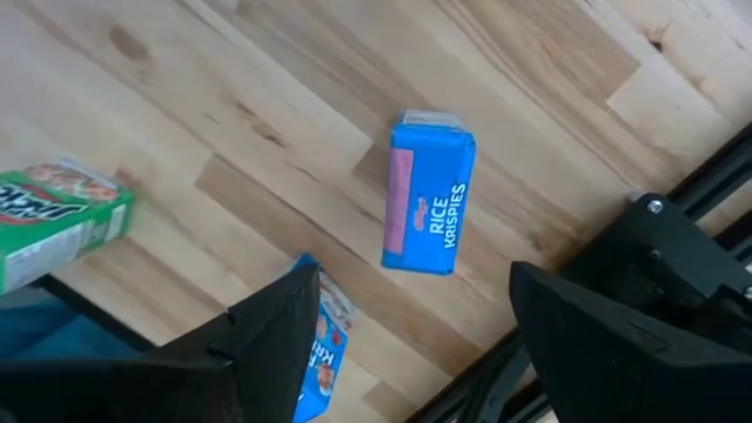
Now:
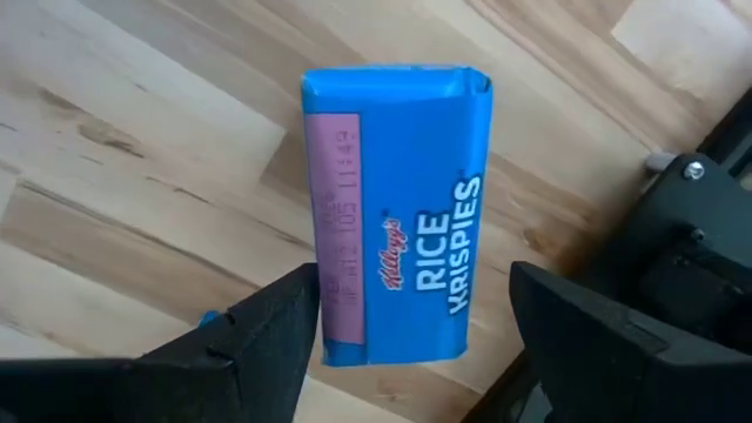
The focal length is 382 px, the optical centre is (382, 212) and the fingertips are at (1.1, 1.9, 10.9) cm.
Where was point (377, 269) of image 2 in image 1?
[412, 218]
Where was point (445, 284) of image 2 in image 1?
[443, 232]
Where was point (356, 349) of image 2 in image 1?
[397, 257]
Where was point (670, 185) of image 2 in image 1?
[636, 214]
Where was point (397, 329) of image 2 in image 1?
[419, 249]
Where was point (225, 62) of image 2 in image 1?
[344, 97]
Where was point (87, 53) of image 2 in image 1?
[267, 84]
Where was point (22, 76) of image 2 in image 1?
[229, 94]
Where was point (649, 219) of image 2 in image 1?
[618, 237]
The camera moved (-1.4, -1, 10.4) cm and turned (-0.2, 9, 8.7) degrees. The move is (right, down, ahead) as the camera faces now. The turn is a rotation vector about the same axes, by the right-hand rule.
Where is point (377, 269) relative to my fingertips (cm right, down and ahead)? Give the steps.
Match in image 1: (412, 218)
Lens distortion: small
With the camera's turn undone = (412, 218) rotated by (0.2, -9, -8.7) degrees = (353, 217)
Parallax in y = 217 - 269 = -52 px
Pixels from centre = 217 - 212 = 5 px
Depth = (focal length * move down - pixels from centre * move ahead) / parallax = (382 * (-1) - 5 * 10.4) / (-52) = (-382 - 52) / (-52) = -434 / (-52) = 8.3 cm
Right of the camera = (x - centre x) * depth / focal length = (377 - 382) * 8.3 / 382 = -0.1 cm
Down from the camera = (y - centre y) * depth / focal length = (269 - 212) * 8.3 / 382 = 1.2 cm
Offset = (right, down, depth) - fingertips = (-0.1, 1.2, 8.3) - (1.1, 1.9, 10.9) = (-1.2, -0.7, -2.6) cm
Would the fingertips close on that exact spot? maybe
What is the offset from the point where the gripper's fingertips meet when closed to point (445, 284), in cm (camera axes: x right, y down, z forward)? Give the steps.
Match in image 1: (443, 232)
Lens distortion: small
With the camera's turn undone = (443, 232) rotated by (0.2, -9, -8.7) degrees = (385, 226)
Parallax in x = 385 - 445 = -60 px
Pixels from centre = 385 - 382 = 3 px
Depth = (focal length * move right - pixels from centre * move ahead) / parallax = (382 * (-1.4) - 3 * 10.4) / (-60) = (-534.8 - 31.2) / (-60) = -566 / (-60) = 9.4 cm
Right of the camera = (x - centre x) * depth / focal length = (445 - 382) * 9.4 / 382 = 1.6 cm
Down from the camera = (y - centre y) * depth / focal length = (284 - 212) * 9.4 / 382 = 1.8 cm
Offset = (right, down, depth) - fingertips = (1.6, 1.8, 9.4) - (1.1, 1.9, 10.9) = (0.5, -0.1, -1.5) cm
Would the fingertips close on that exact spot? yes
